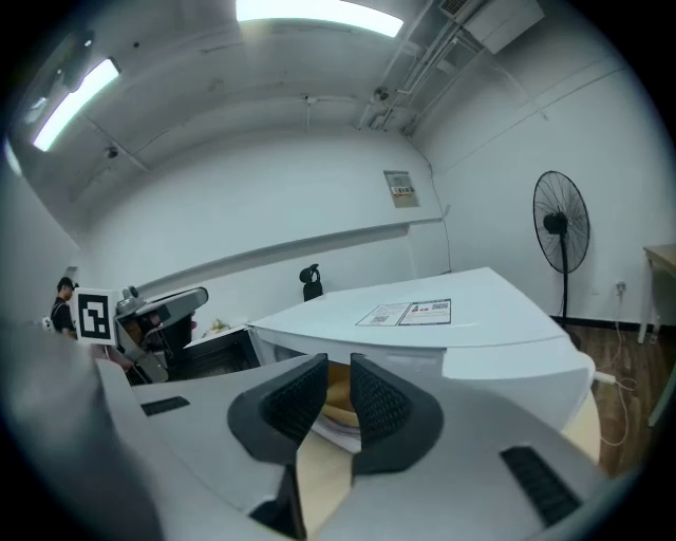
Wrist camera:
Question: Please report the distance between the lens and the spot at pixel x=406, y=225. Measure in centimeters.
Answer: 219.9 centimeters.

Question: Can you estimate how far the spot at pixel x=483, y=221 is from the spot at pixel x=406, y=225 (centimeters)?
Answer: 109.4 centimeters.

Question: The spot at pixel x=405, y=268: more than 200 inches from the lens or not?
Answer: No.

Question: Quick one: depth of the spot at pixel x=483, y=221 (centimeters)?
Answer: 164.9 centimeters.

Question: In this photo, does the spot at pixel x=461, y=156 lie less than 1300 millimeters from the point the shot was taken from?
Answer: No.

